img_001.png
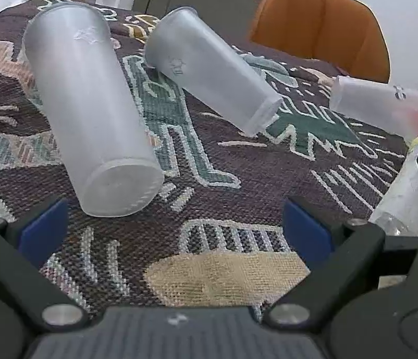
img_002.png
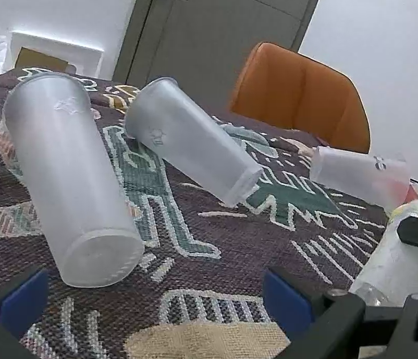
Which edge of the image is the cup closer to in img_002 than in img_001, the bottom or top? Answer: bottom
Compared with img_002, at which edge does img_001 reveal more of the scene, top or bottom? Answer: bottom
